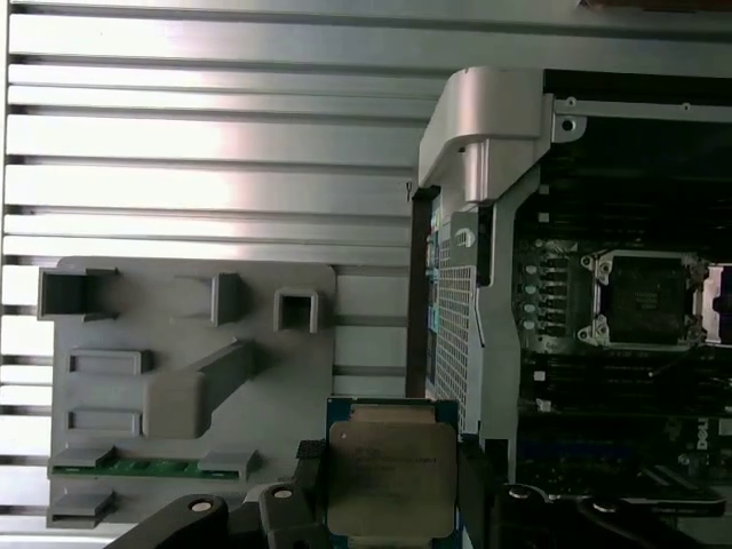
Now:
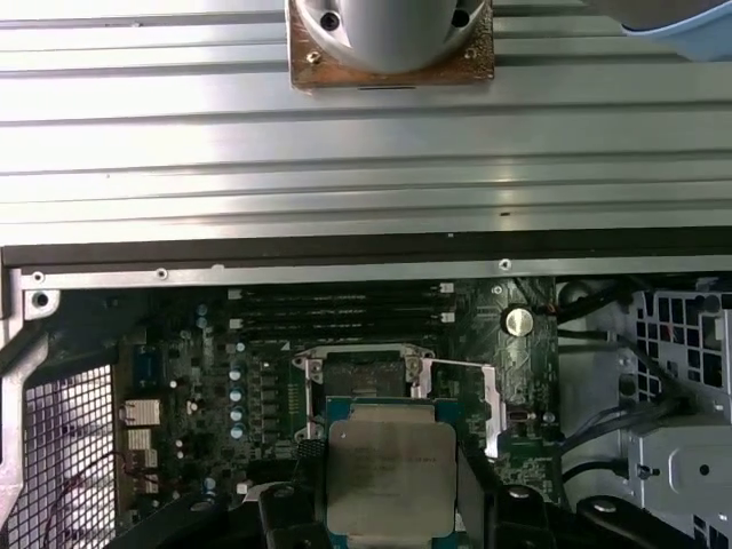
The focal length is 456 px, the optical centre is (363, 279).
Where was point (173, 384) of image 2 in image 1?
hidden
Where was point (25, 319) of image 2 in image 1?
[552, 142]
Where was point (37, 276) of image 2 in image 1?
[570, 101]
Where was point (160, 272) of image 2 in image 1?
[685, 106]
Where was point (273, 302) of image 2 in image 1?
[569, 204]
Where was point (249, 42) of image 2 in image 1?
out of view
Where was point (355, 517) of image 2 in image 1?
moved
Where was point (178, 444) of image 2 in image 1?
hidden
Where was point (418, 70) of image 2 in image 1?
out of view
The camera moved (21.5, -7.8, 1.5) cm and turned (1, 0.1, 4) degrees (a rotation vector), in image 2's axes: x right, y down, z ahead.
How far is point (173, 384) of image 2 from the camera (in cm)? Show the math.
In image 1: hidden, so can't triangulate
Estimated depth ≈ 31.9 cm
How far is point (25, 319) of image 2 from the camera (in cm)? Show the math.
In image 1: (552, 142)
Lens distortion: small
Without the rotation = (552, 142) rotated by (-1, -0.1, -4) degrees = (540, 138)
Parallax in x = 540 - 25 = 515 px
Pixels from centre = 540 - 363 = 177 px
Depth = (focal length * move right - pixels from centre * move ahead) / parallax = (456 * 21.5 - 177 * 1.5) / 515 = (9804 - 265.5) / 515 = 9538.5 / 515 = 18.5 cm
